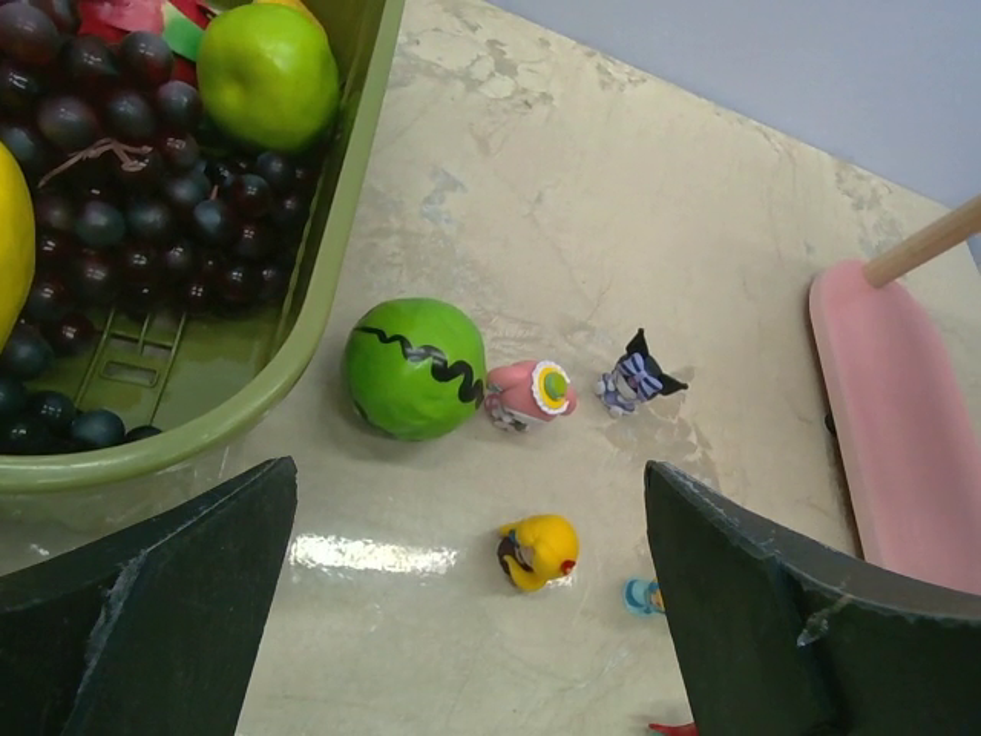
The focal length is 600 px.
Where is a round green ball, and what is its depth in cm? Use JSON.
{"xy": [414, 368], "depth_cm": 30.2}
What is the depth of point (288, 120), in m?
0.302
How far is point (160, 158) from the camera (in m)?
0.257
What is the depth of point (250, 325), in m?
0.331
